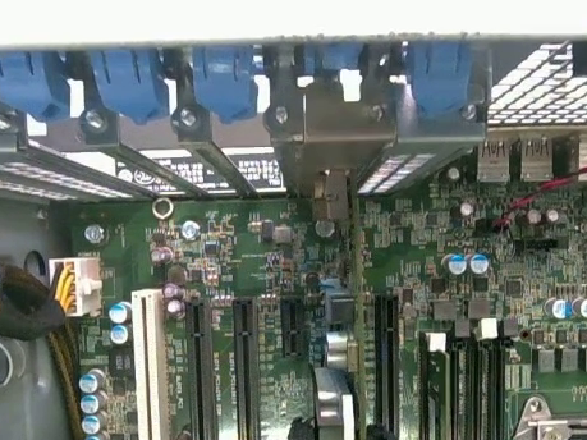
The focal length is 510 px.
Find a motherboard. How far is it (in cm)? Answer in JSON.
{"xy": [252, 248], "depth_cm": 21.9}
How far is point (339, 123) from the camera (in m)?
0.109
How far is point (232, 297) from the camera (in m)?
0.220
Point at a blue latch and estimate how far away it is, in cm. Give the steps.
Location: (129, 81)
Edge pixels: (98, 91), (162, 78)
Size in pixels = √((162 - 98)² + (91 - 78)²) = 65 px
True size ≈ 1.2 cm
Depth = focal length × true size / size in pixels = 510 × 1.2 / 65 = 9.4 cm
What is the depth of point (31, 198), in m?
0.189
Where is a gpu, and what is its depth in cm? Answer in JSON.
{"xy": [336, 402], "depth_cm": 14.5}
